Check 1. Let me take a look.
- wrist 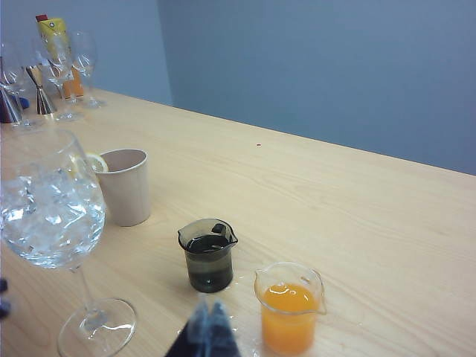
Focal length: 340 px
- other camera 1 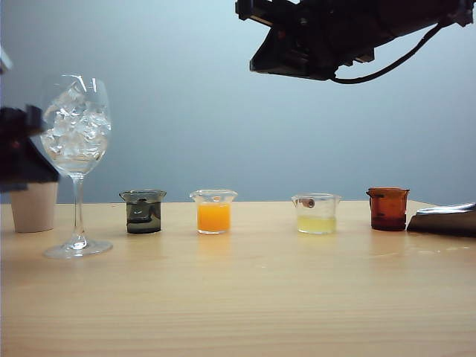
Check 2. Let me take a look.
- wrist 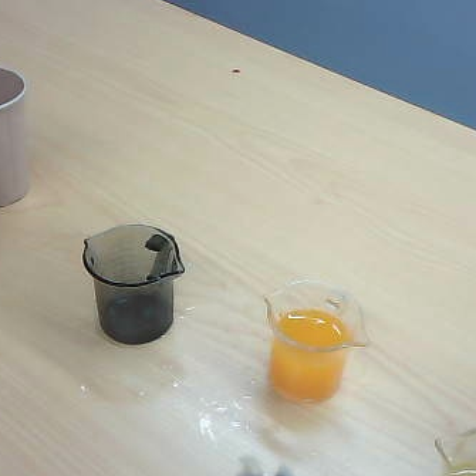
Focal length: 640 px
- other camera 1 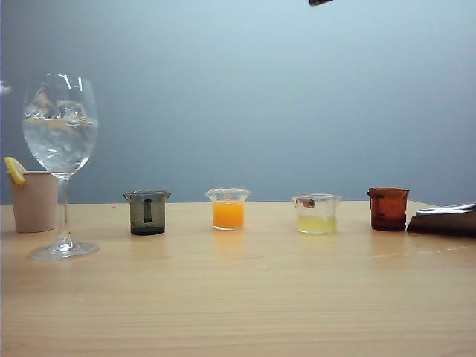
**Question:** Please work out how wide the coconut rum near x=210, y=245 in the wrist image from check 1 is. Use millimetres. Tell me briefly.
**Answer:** Best guess: 46 mm.

